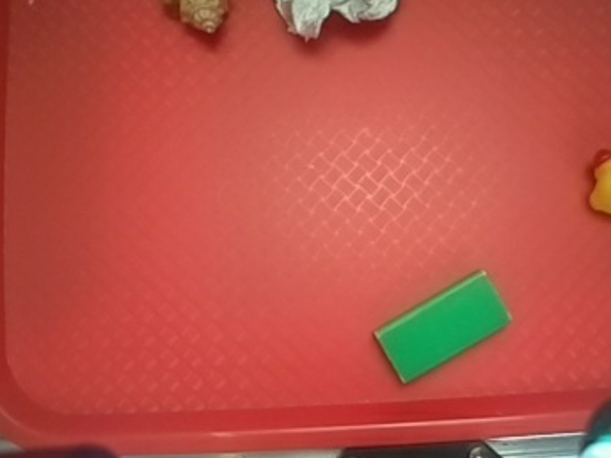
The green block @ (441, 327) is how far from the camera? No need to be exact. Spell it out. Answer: twenty-seven centimetres
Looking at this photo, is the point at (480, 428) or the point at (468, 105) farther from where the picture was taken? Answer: the point at (468, 105)
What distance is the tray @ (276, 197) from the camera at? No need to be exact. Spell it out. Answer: thirty centimetres
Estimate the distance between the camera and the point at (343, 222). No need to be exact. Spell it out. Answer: thirty centimetres
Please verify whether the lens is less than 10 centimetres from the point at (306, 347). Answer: no
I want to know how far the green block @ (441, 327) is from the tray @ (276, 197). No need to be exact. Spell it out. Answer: ten centimetres
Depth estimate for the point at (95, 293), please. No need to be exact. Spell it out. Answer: thirty centimetres
